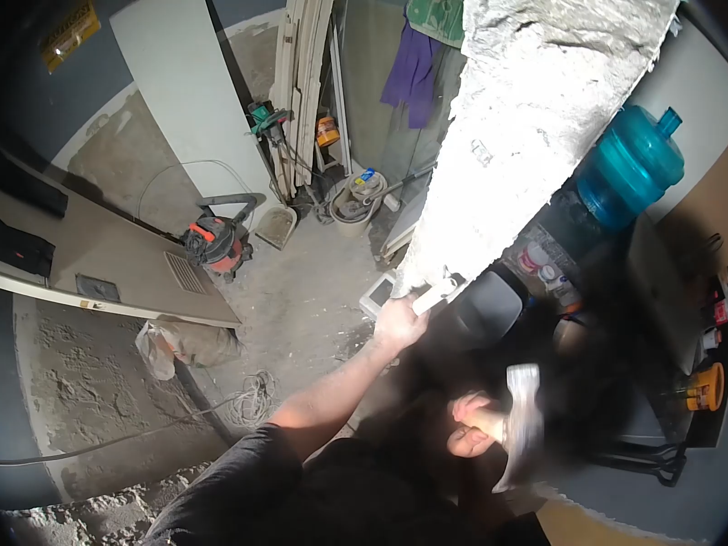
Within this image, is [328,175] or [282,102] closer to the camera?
[282,102]

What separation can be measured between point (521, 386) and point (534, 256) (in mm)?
1363

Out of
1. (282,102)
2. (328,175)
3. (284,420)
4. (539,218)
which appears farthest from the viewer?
(328,175)

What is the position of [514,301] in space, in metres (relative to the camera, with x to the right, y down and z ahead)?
(0.687, 0.122, 1.141)

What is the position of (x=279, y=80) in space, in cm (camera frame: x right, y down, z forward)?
(-47.7, -109.3, 124.9)

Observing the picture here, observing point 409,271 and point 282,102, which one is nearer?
point 409,271

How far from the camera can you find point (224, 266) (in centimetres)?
158.5

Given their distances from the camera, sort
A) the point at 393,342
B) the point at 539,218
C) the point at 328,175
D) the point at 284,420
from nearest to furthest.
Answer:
1. the point at 284,420
2. the point at 393,342
3. the point at 539,218
4. the point at 328,175

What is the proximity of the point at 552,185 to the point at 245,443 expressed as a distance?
0.448m

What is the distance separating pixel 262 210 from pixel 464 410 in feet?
6.067

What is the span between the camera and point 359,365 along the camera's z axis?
1.406 feet

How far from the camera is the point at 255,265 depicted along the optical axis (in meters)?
1.705

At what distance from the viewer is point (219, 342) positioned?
4.322 ft

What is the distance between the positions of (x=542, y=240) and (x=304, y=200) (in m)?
1.602

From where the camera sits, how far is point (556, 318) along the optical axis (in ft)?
4.174

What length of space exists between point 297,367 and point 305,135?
1.431m

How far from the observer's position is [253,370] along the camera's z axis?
1454 mm

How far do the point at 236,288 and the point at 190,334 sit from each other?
652 millimetres

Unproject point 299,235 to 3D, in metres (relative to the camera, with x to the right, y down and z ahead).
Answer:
(-0.424, -0.248, 1.813)

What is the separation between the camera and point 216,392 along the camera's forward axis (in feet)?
4.681

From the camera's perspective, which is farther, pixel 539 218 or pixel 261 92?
pixel 261 92

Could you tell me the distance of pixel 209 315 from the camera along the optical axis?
4.559 feet

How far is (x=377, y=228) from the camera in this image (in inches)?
71.81
